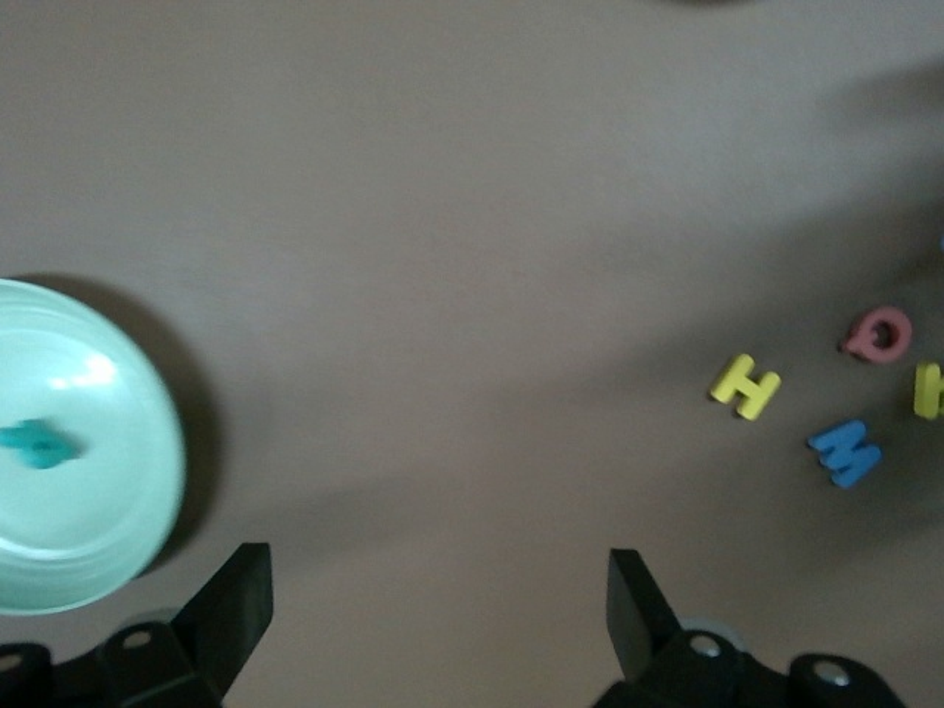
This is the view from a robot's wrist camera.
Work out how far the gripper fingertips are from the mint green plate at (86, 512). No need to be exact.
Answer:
295 millimeters from the fingertips.
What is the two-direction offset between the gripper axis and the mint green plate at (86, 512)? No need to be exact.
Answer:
Move 229 millimeters left and 47 millimeters down.
